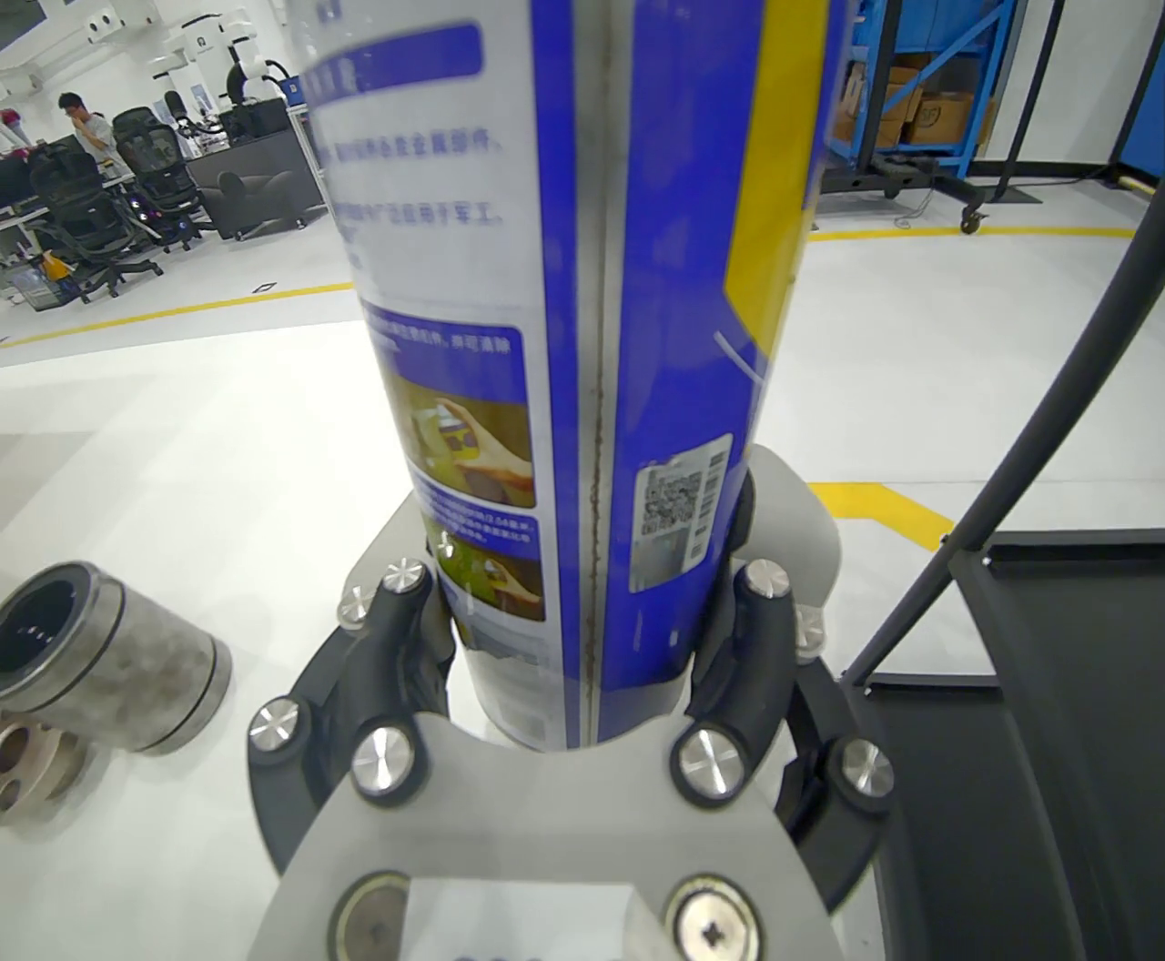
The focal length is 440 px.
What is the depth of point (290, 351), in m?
0.38
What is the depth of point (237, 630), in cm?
20.0
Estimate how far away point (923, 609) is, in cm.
41.5
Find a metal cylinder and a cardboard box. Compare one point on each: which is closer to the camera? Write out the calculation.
Metal cylinder: pixel (98, 662), depth ≈ 13.5 cm
Cardboard box: pixel (940, 121), depth ≈ 192.2 cm
Depths: 13.5 < 192.2
Closer: metal cylinder
